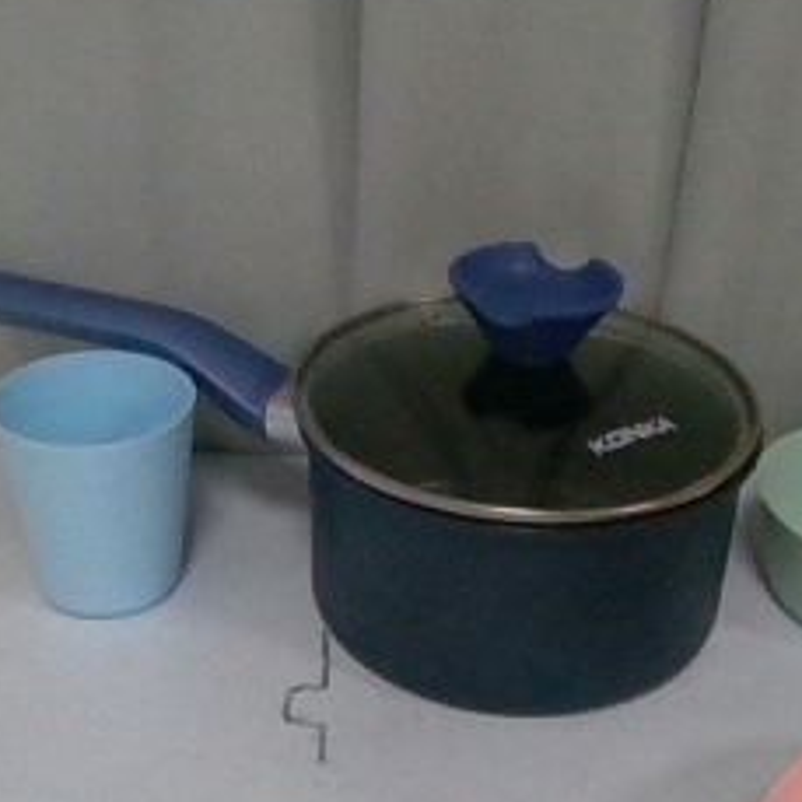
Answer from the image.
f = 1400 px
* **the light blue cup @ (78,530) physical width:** 64 mm.
